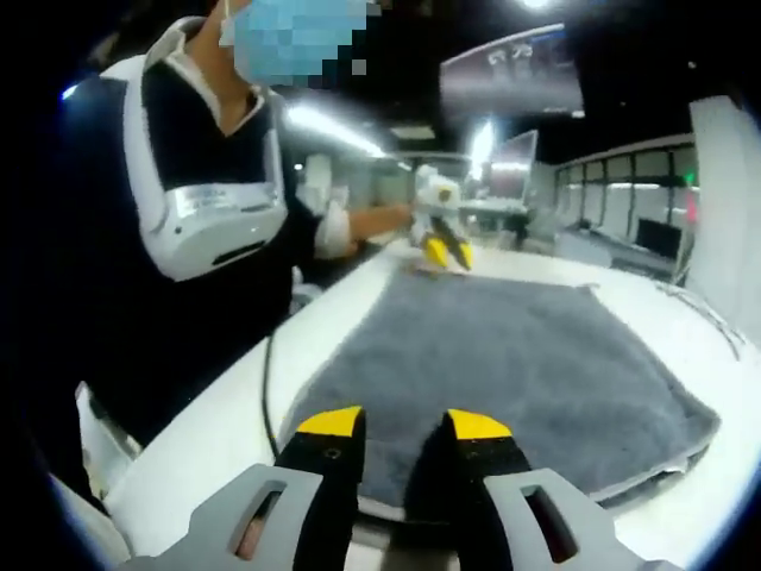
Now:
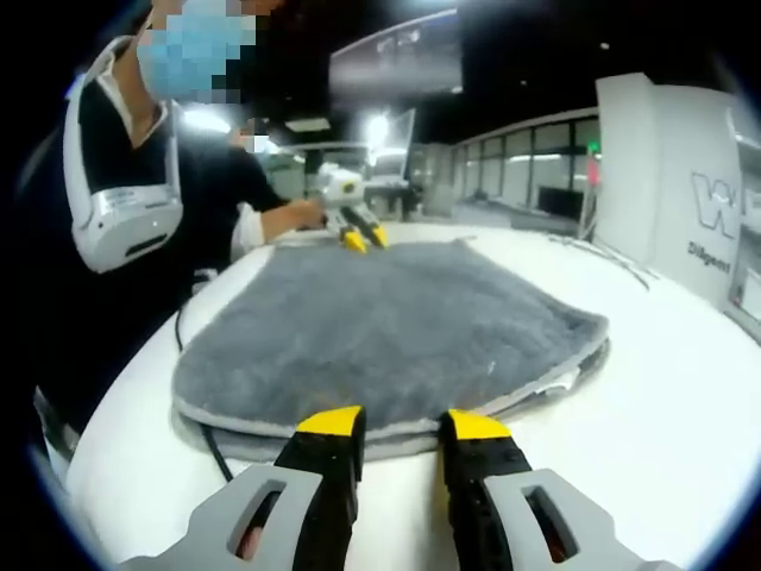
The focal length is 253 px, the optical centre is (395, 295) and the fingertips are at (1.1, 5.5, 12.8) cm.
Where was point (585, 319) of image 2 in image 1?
[701, 412]
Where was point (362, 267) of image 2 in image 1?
[493, 304]
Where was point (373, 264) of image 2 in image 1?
[507, 307]
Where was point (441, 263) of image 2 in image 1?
[571, 310]
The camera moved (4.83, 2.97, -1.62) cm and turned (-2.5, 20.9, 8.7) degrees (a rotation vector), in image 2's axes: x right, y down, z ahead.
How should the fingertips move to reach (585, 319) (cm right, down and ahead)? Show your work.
Match in image 1: (701, 412)
Lens distortion: too large to triangulate
Depth ≈ 16.9 cm
Right of the camera ≈ 16.1 cm
Down from the camera ≈ 2.0 cm
Offset = (right, down, depth) - fingertips = (16.1, 2.0, 16.9) - (1.1, 5.5, 12.8) = (15.0, -3.5, 4.1) cm
Would the fingertips close on that exact spot? no
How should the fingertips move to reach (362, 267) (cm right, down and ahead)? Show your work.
Match in image 1: (493, 304)
Lens distortion: too large to triangulate
Depth ≈ 32.2 cm
Right of the camera ≈ -4.3 cm
Down from the camera ≈ -3.7 cm
Offset = (right, down, depth) - fingertips = (-4.3, -3.7, 32.2) - (1.1, 5.5, 12.8) = (-5.4, -9.2, 19.4) cm
Would the fingertips close on that exact spot? no
